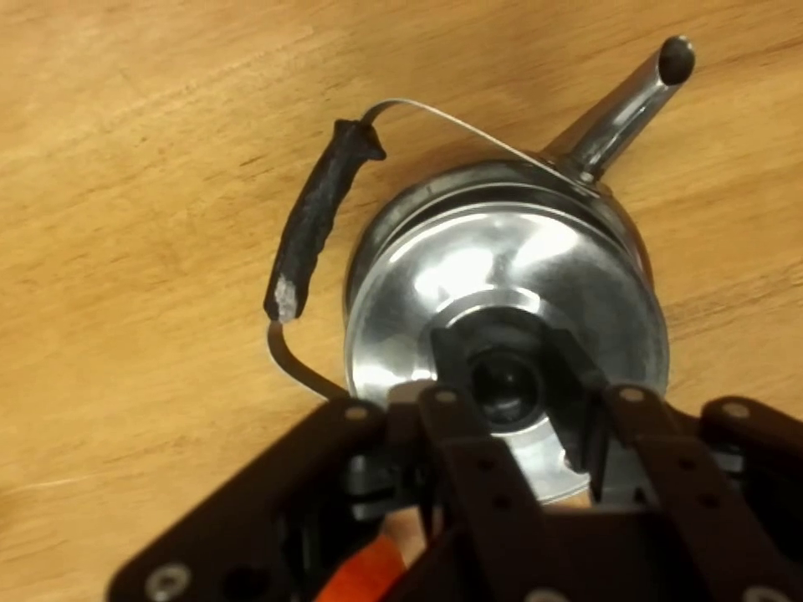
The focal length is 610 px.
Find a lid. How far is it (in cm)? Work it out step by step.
Pixel: (503, 253)
Endpoints: (352, 305), (652, 293)
Size in the image = sqrt((652 - 352)^2 + (305 - 293)^2) = 300 px
Physical size: about 8.7 cm
Distance from the camera = focal length * physical size / size in the image = 610 * 8.7 / 300 = 17.7 cm
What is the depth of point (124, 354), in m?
0.30
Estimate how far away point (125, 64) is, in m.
0.26
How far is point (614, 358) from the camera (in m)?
0.18
